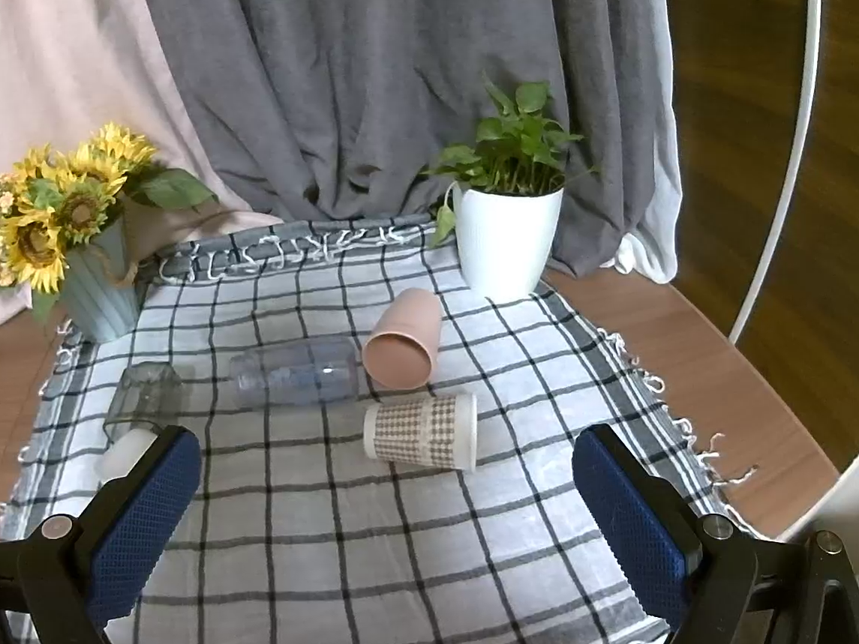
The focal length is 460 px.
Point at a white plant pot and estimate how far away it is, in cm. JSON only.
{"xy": [502, 233], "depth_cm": 52.2}
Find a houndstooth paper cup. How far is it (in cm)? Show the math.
Position in the image: (431, 429)
Edges: (420, 399), (420, 464)
Apparent span = 464 - 399 = 65 px
Actual span ≈ 5.4 cm
Distance from the camera = focal length * actual span / apparent span = 460 * 5.4 / 65 = 38.2 cm
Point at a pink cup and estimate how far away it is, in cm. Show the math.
Position in the image: (402, 345)
Edges: (387, 387), (423, 289)
Apparent span = sqrt((423 - 387)^2 + (387 - 289)^2) = 104 px
Actual span ≈ 11.6 cm
Distance from the camera = focal length * actual span / apparent span = 460 * 11.6 / 104 = 51.3 cm
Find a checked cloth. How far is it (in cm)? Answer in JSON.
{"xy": [327, 585], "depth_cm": 30.2}
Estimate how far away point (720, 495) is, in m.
0.320
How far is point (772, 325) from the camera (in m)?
0.417
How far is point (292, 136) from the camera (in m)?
0.594
